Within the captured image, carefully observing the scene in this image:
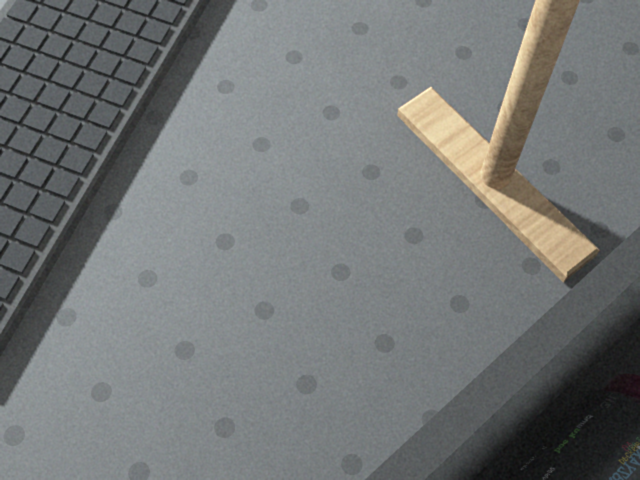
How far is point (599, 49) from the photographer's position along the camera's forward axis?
677 mm

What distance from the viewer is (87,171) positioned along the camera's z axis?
0.61m

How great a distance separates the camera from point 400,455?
0.32 m

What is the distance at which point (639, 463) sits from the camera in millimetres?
454

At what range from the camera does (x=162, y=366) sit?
564 millimetres

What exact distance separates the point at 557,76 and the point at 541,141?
0.188 ft

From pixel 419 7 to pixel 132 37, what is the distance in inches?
8.25

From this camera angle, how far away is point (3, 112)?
0.62 meters

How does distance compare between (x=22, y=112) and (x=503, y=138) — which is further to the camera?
(x=22, y=112)

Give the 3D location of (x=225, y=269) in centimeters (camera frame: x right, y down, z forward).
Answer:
(-6.0, 1.9, 59.4)

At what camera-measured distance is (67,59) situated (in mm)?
645

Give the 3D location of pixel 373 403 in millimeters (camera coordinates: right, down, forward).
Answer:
(32, 97, 555)

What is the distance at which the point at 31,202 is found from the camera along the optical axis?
0.59 metres

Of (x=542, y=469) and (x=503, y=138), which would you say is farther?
(x=503, y=138)

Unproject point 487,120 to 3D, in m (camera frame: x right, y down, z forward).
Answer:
(0.115, -0.082, 0.648)

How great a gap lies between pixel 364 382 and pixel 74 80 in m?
0.28

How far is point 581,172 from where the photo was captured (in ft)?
2.07

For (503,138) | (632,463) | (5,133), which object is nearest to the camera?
(632,463)

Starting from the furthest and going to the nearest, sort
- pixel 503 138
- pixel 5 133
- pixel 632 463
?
pixel 5 133 > pixel 503 138 > pixel 632 463

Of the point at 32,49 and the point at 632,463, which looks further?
the point at 32,49

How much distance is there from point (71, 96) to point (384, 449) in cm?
31.1

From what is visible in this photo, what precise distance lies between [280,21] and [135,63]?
0.11m

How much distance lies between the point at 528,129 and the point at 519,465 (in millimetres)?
195
